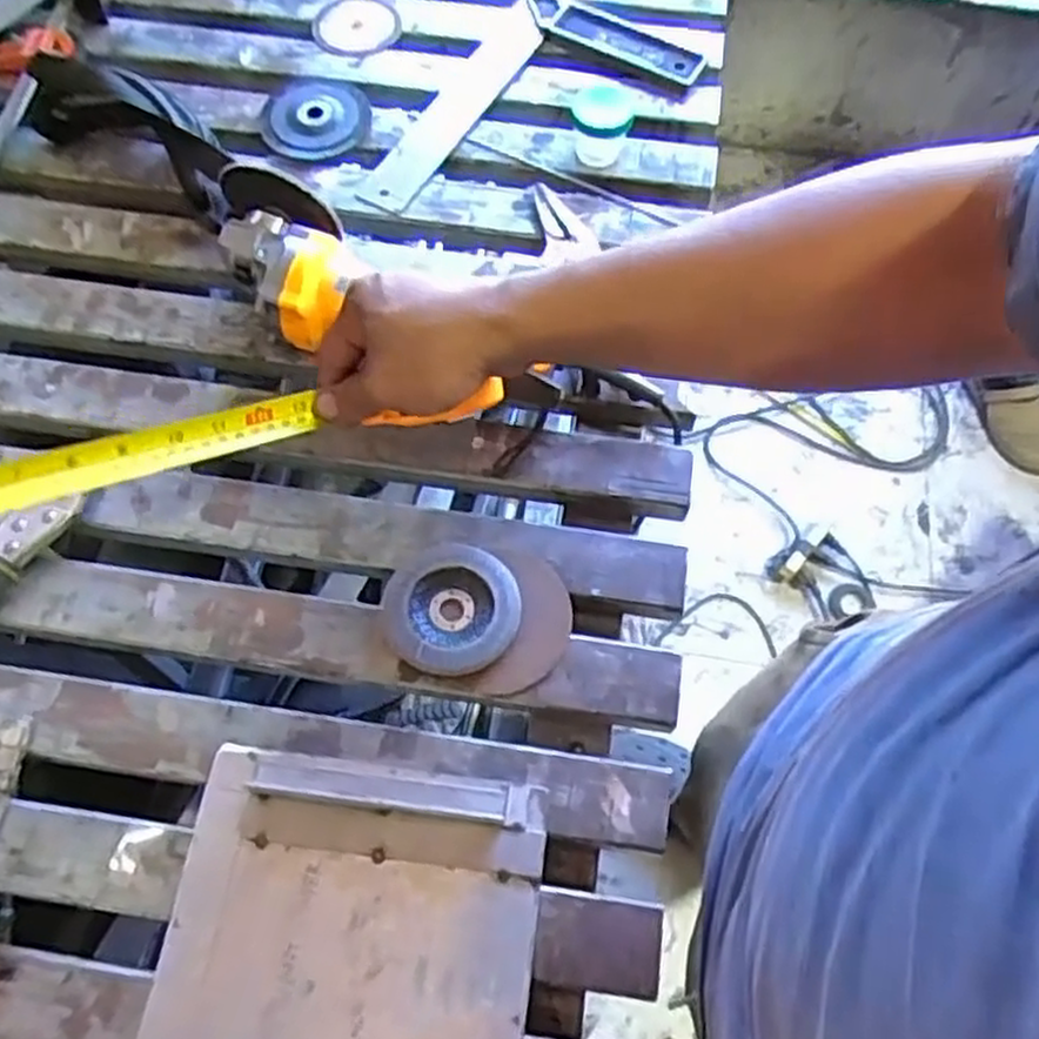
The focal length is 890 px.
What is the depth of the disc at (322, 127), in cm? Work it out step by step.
Opposite edges: (259, 122), (371, 121)
Real size ≈ 9.7 cm
Apparent size = √((371 − 259)² + (122 − 121)²) = 112 px
Depth = focal length × real size / apparent size = 890 × 9.7 / 112 = 77.1 cm
